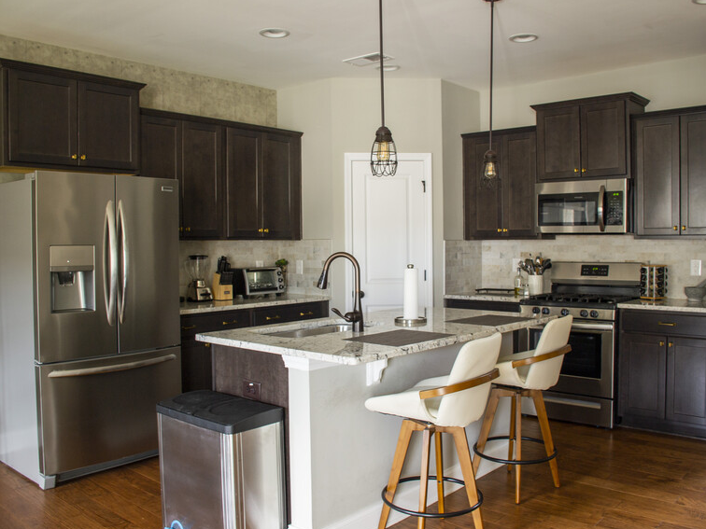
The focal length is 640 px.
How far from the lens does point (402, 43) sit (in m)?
4.51

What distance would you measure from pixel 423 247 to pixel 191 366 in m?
2.20

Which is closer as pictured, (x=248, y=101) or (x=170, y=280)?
(x=170, y=280)

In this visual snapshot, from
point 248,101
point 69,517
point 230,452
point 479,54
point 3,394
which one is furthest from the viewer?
point 248,101

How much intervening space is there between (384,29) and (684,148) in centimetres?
231

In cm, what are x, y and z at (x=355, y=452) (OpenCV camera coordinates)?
(1, 86, 292)

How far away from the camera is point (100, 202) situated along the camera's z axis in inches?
151

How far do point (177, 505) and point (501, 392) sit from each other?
1669 millimetres

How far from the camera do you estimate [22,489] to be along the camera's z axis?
12.0ft

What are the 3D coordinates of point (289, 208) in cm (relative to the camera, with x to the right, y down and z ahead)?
(-56, -49, 562)

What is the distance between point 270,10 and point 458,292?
296 centimetres

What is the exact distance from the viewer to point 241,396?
10.1 feet

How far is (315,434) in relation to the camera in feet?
8.93

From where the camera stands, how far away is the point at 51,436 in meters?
3.66

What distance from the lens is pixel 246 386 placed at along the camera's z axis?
304cm

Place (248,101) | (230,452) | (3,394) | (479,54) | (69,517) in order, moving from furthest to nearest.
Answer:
(248,101)
(479,54)
(3,394)
(69,517)
(230,452)

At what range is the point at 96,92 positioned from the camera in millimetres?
4213

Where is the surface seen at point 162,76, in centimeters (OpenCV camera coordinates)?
(-151, -149, 508)

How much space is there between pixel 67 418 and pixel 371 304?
2.60 m

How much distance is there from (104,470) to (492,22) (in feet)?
11.9

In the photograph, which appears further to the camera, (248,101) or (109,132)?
(248,101)

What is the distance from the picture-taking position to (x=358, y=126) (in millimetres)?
5498

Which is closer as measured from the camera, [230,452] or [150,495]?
[230,452]
